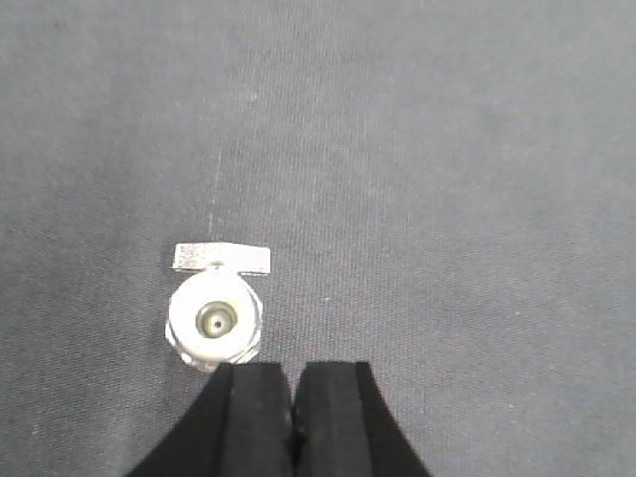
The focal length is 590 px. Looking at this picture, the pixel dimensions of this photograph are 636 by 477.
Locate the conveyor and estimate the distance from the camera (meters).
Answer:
(490, 150), 0.378 meters

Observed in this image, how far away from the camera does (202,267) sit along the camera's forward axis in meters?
0.29

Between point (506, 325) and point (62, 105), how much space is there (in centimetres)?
29.3

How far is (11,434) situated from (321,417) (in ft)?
0.90

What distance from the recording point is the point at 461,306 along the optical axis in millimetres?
348

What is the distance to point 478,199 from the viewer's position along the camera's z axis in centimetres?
36.8

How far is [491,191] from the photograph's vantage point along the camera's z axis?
1.215 feet

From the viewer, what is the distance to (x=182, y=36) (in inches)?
14.82

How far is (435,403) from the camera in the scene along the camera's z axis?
33.2cm

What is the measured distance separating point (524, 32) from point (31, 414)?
1.246 feet

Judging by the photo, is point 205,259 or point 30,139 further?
point 30,139

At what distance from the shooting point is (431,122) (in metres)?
0.38

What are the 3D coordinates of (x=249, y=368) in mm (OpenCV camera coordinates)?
(-12, 23, 105)

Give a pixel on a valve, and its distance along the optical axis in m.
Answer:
[215, 319], 0.273 m

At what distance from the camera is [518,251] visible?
36.1cm

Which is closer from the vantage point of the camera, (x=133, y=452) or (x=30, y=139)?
(x=133, y=452)

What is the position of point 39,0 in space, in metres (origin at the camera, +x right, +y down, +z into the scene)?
(-0.179, -0.153, 0.375)

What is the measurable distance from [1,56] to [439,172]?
28.1 centimetres

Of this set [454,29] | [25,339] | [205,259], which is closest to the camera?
[205,259]
